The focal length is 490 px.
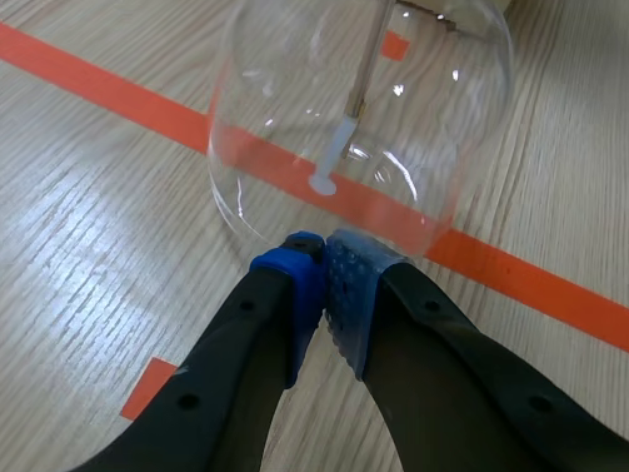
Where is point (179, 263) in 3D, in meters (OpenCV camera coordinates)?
(-0.049, 0.010, 0.176)

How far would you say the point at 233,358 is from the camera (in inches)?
3.03

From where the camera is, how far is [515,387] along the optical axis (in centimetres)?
7.2

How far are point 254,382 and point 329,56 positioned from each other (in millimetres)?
203

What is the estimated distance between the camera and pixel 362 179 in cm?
21.3

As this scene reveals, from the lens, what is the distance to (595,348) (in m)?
0.189

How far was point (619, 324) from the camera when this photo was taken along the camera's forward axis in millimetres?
197

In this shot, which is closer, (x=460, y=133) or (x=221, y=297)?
(x=221, y=297)

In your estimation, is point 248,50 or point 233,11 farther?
point 233,11

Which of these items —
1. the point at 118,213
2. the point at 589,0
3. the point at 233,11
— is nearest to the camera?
the point at 118,213

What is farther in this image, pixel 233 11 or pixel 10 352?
pixel 233 11

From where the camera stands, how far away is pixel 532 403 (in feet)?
0.233

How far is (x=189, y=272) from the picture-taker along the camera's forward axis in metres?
0.175

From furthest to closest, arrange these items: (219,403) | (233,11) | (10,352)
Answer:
1. (233,11)
2. (10,352)
3. (219,403)

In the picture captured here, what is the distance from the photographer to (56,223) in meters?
0.175

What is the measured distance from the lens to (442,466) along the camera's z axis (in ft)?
0.276

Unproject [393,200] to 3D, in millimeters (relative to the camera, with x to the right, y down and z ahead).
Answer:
(33, -15, 209)

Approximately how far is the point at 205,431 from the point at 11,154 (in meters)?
0.172

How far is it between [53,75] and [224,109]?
78 millimetres

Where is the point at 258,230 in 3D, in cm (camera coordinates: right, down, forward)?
(-2.2, -0.2, 18.8)

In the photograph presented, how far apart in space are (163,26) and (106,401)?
183 mm

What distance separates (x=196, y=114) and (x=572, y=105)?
196 mm

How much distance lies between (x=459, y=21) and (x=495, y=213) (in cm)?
13.7
